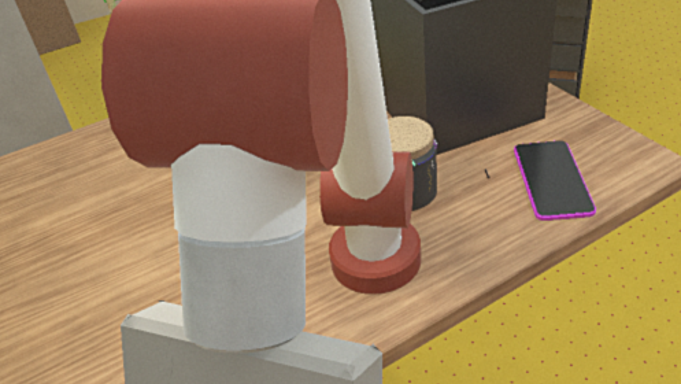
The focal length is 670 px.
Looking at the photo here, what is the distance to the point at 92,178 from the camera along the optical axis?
1010 millimetres

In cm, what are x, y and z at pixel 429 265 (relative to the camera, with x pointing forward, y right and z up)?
(79.7, 10.7, -8.8)

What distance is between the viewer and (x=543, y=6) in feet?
2.89

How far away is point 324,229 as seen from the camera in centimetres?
86.8

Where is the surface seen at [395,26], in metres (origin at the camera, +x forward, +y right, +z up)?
(0.918, 0.076, 0.226)

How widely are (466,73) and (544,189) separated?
0.19m

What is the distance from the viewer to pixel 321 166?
0.31 metres

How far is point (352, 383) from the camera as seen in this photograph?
0.30m

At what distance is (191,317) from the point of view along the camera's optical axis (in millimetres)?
327

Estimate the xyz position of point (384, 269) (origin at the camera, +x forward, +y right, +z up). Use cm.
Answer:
(75.3, 5.0, -8.7)

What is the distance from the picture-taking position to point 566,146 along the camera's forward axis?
0.93 meters

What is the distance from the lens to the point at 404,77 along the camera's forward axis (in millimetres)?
945

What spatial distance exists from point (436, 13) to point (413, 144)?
6.51 inches

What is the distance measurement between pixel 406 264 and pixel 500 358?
113.7 cm

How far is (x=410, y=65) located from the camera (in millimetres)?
911
